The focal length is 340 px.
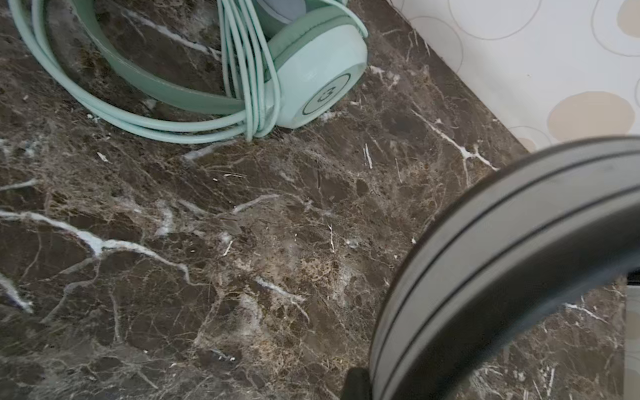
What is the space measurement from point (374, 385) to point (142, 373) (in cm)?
23.4

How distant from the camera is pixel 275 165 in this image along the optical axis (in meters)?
0.316

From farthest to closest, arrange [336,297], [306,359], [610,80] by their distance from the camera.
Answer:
[610,80] > [336,297] > [306,359]

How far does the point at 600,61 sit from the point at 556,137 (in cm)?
13.6

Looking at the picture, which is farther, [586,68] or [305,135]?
[586,68]

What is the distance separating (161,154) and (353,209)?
17.1cm

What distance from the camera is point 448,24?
40.5cm

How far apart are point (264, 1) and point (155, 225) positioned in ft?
0.596

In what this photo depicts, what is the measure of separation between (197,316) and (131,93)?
0.540 ft

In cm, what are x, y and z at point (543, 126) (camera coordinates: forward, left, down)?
(45.9, -34.0, -10.4)

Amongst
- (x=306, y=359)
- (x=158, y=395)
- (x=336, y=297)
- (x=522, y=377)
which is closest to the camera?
(x=158, y=395)

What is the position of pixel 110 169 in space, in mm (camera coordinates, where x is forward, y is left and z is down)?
(266, 144, -21)

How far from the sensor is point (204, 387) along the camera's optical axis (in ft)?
0.877

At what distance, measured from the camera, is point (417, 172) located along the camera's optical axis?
38.8 cm

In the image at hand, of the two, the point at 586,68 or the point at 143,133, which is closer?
the point at 143,133

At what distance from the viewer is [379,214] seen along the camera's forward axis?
1.169ft

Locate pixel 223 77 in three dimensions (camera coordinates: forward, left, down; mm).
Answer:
(309, 81, -100)

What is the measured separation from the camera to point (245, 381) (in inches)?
10.98

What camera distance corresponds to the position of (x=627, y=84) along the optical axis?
13.85 inches

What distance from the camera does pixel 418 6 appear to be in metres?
0.406

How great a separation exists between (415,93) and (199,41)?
0.795ft

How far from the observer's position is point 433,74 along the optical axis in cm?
42.5

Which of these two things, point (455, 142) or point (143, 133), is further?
point (455, 142)
